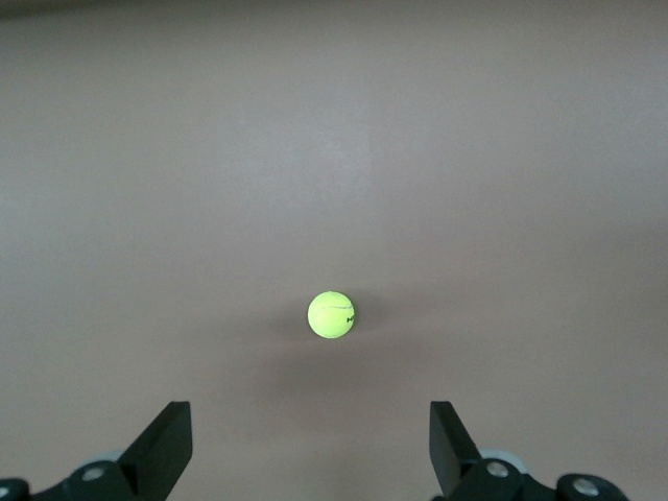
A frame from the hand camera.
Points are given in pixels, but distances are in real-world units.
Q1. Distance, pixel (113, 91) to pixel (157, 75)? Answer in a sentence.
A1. The actual distance between pixel (113, 91) and pixel (157, 75) is close to 2.6 inches.

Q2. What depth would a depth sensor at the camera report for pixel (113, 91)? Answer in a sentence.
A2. The depth of pixel (113, 91) is 22.6 inches.

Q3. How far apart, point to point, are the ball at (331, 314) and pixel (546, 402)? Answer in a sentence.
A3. A string stretched from the ball at (331, 314) to pixel (546, 402) would measure 14.6 inches.

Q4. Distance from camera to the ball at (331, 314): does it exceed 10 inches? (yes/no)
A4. yes

